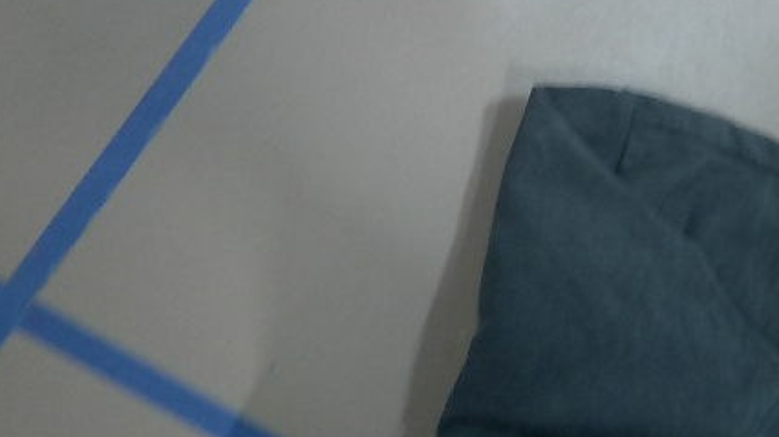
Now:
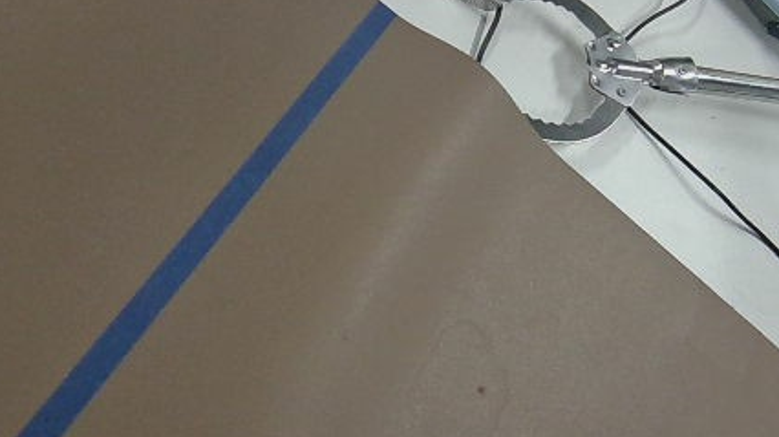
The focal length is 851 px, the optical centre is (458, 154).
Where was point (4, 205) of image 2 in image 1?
out of view
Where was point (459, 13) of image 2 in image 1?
out of view
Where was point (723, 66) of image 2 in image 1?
out of view
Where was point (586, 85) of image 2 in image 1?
out of view
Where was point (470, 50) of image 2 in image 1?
out of view
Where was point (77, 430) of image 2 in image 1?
out of view
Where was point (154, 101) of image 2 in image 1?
out of view
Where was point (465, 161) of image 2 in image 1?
out of view
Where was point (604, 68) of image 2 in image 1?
out of view
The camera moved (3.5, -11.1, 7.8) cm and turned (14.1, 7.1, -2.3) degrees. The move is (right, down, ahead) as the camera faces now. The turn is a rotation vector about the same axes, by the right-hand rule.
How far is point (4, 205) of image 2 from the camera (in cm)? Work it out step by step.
Same point in image 1: out of view, so can't triangulate
Estimated depth ≈ 26.9 cm
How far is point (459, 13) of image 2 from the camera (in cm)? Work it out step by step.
Same point in image 1: out of view, so can't triangulate
Estimated depth ≈ 54.4 cm
